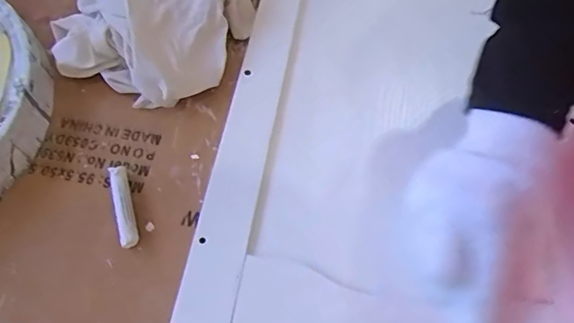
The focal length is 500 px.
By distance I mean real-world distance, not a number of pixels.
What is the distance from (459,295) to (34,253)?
29.5cm

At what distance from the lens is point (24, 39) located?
414 millimetres

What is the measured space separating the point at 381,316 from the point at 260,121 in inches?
7.16

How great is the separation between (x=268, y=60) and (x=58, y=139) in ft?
0.628

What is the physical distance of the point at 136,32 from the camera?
0.396 m

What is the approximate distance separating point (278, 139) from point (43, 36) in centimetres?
24.7

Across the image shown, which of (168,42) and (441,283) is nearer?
(441,283)

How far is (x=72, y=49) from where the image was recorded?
419 millimetres

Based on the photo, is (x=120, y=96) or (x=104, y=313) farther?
(x=120, y=96)

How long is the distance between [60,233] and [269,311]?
169mm

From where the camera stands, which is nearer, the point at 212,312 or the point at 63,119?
the point at 212,312

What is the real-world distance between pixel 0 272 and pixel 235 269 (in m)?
0.164

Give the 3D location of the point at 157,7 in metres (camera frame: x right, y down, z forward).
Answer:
(-0.108, -0.129, 0.417)

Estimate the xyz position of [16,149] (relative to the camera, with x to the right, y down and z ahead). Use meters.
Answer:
(-0.206, -0.009, 0.380)

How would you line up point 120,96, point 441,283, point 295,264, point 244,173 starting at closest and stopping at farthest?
point 441,283 → point 295,264 → point 244,173 → point 120,96

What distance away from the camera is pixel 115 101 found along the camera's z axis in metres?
0.435

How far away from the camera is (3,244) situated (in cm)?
36.0

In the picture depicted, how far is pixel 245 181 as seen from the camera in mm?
383

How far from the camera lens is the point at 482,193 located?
315 millimetres

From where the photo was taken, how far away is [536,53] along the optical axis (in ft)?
1.182

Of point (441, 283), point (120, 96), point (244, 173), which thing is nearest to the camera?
point (441, 283)

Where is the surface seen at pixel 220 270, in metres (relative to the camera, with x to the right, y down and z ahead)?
(-0.047, 0.077, 0.351)

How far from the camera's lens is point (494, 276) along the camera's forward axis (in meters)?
0.312
